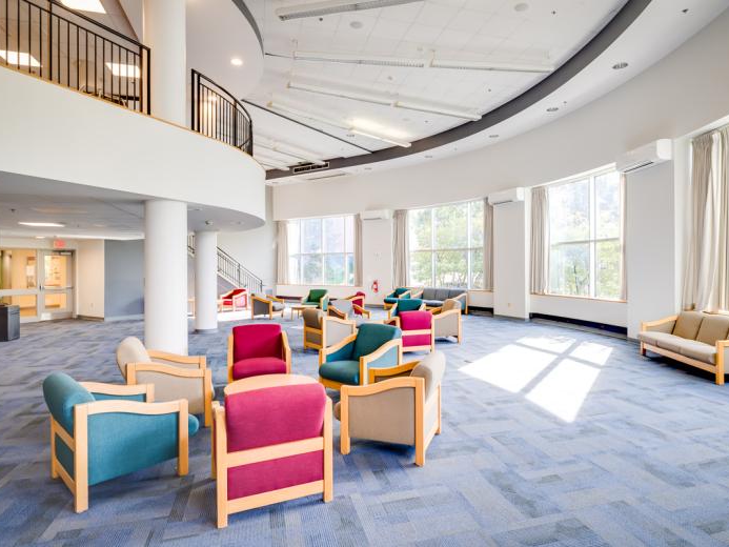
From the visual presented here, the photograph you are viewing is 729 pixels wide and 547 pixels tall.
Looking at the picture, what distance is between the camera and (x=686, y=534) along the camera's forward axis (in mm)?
2435

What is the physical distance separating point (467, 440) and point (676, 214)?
19.4 ft

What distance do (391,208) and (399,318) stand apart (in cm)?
833

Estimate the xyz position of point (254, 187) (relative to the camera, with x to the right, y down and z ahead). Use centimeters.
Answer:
(-197, -154, 766)

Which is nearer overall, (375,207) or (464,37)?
(464,37)

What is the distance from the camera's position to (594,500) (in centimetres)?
282

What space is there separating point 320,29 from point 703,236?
700cm

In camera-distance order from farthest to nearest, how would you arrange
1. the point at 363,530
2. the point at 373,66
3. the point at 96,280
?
the point at 96,280 → the point at 373,66 → the point at 363,530

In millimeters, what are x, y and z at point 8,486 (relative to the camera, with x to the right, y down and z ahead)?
(-2589, 1554, 3180)

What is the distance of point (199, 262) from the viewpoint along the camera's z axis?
10302 mm

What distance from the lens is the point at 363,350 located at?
5.24m

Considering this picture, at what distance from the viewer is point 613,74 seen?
7505 mm

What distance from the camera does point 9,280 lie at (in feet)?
40.0

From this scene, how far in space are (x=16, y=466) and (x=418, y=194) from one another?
12584 mm

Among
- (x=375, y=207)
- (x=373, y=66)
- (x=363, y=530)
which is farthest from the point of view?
(x=375, y=207)

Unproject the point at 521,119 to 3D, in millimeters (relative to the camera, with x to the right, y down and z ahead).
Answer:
(3692, -3623, 9799)

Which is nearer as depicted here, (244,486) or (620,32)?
(244,486)

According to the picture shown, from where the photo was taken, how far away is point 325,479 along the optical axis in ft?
9.47

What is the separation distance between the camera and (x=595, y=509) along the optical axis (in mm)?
2711

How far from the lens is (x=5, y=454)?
3697mm

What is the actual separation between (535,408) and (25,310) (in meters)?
13.8

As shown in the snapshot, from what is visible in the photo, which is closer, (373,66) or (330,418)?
(330,418)

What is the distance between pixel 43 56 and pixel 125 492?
9.95m
